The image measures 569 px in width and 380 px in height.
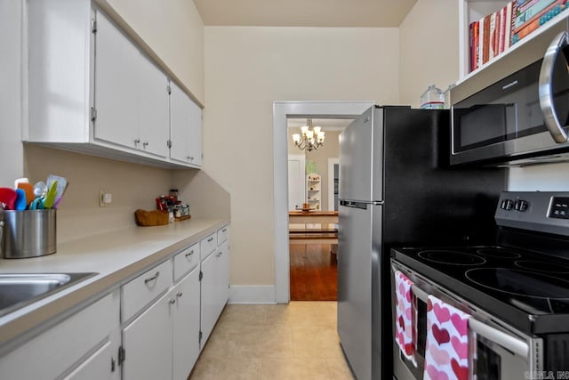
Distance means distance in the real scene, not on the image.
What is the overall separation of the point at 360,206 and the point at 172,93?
1618 mm

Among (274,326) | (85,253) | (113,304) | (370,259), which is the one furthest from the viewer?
(274,326)

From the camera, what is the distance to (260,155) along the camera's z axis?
9.64 feet

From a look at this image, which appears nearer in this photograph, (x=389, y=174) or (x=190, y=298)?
(x=389, y=174)

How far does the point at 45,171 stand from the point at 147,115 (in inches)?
24.2

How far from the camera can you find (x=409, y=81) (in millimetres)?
2705

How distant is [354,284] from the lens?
1724 mm

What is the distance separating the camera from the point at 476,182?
4.67 feet

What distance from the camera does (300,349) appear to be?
2.09m

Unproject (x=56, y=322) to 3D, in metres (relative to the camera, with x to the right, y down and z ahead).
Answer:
(-0.58, 0.33, 0.71)

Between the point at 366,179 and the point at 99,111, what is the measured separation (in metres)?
1.35

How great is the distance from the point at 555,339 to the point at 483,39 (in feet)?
3.95

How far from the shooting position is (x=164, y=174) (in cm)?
272

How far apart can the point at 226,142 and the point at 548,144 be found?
2.54 meters

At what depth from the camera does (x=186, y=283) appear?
1.62m

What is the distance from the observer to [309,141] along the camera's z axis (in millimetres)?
5102

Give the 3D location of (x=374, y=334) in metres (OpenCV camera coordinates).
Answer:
(0.46, 0.73, 1.43)

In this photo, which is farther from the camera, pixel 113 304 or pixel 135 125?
pixel 135 125

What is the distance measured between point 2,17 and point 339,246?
216cm

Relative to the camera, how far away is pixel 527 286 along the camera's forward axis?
2.72 feet

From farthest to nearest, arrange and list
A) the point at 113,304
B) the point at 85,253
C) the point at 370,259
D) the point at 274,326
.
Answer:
the point at 274,326 > the point at 370,259 > the point at 85,253 > the point at 113,304

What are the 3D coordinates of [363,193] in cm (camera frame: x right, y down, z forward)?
(44, 2, 156)

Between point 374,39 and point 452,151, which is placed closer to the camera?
point 452,151
